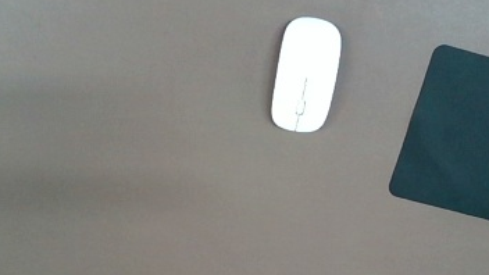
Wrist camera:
Give an estimate of the overall length of the mouse. Use centimetres. Digits only. 11.1
width check, the mouse vs 10 centimeters: is it wider no
